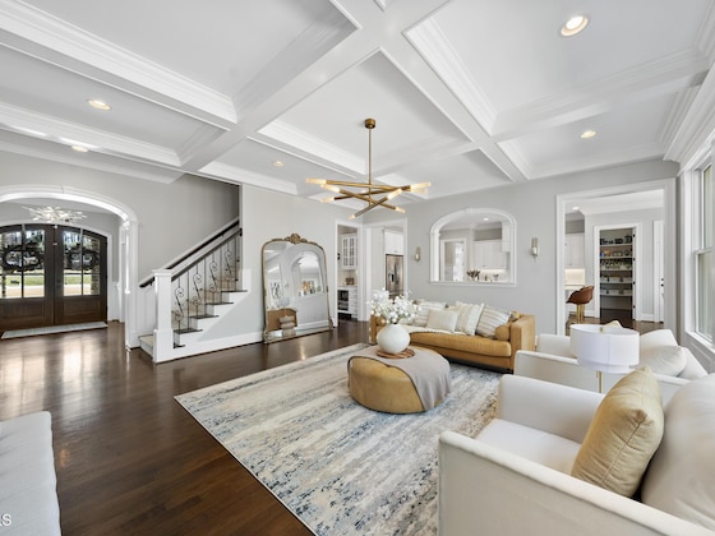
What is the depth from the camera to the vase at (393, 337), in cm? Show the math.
Edge pixels: (376, 339), (410, 339)
Physical size parallel to the image plane ≈ 33.6 cm
Size in pixels = 410 − 376 = 34 px
Focal length ≈ 300 px
Distance from the camera = focal length × physical size / size in pixels = 300 × 33.6 / 34 = 296.5 cm
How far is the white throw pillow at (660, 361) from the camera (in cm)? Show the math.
Edge pixels: (639, 360), (686, 360)
Physical size parallel to the image plane ≈ 30.3 cm
Size in pixels = 686 − 639 = 47 px
Distance from the camera = focal length × physical size / size in pixels = 300 × 30.3 / 47 = 193.4 cm
